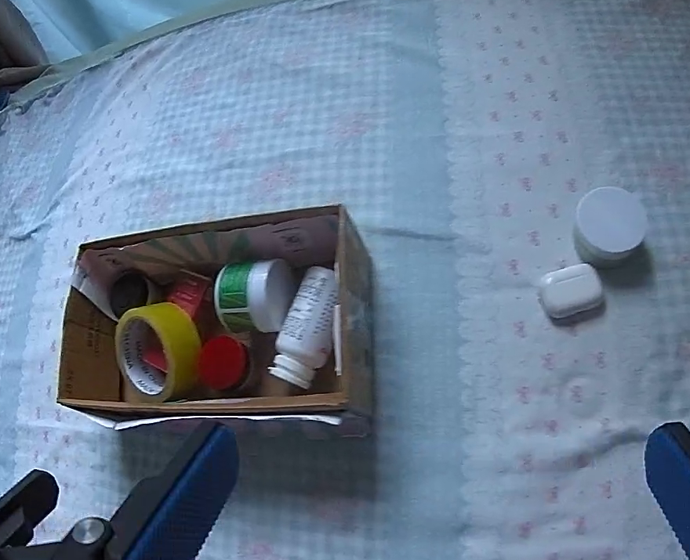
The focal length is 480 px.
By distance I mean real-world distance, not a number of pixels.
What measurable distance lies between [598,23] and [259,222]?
0.502m

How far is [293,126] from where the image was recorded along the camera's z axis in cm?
57.5

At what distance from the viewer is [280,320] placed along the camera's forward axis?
1.449 ft

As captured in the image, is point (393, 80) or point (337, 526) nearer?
point (337, 526)

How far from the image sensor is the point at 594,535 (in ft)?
1.067

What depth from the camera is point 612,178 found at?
1.424 feet

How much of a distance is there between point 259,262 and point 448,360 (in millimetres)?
196

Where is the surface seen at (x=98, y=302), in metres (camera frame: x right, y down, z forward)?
(-0.282, 0.023, 0.494)

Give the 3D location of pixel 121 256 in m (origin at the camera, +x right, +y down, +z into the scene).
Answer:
(-0.247, -0.026, 0.487)

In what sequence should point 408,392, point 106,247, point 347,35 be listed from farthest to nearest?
point 347,35 > point 106,247 > point 408,392

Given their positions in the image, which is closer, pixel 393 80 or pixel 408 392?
pixel 408 392

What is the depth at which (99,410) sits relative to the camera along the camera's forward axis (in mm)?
413

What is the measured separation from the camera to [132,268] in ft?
1.674

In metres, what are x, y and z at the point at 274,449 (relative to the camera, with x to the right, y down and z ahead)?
(-0.072, 0.161, 0.439)

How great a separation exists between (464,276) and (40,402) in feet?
1.879

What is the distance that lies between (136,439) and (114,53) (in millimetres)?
710

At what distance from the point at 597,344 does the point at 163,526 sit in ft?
1.326

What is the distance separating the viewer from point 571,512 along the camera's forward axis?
0.341 metres

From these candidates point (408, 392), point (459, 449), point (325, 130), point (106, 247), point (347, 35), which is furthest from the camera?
point (347, 35)

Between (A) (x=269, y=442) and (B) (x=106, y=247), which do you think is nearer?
(A) (x=269, y=442)

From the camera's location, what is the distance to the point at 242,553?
0.407 metres

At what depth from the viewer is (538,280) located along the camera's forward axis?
1.395ft

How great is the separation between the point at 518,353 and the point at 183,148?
503 millimetres
